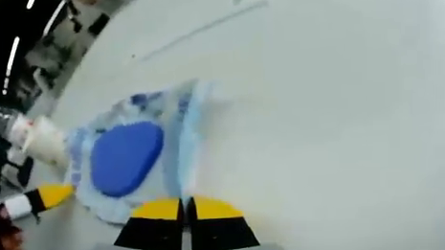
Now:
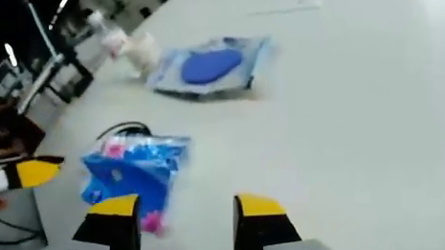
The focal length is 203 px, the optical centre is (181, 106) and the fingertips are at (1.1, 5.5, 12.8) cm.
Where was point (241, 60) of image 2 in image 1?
[162, 145]
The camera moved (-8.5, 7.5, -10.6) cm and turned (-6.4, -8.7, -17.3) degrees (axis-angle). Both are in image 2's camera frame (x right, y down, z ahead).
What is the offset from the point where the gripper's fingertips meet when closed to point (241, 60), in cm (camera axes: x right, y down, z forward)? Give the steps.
In image 1: (162, 145)
Lens distortion: small
With the camera's turn undone = (162, 145) rotated by (6.4, 8.7, 17.3) degrees = (185, 119)
Disparity in y = 119 - 60 = 59 px
Pixels from centre = 119 - 106 = 13 px
Depth = (focal length * move down - pixels from centre * move ahead) / disparity = (203 * 7.5 - 13 * (-10.6)) / 59 = (1522.5 - (-137.8)) / 59 = 1660.3 / 59 = 28.1 cm
Right of the camera ≈ 8.7 cm
Down from the camera ≈ -6.6 cm
From the fingertips = (right, down, depth) - fingertips = (8.7, -6.6, 28.1) - (1.1, 5.5, 12.8) = (7.6, -12.1, 15.3) cm
Is that point where the fingertips would close? no
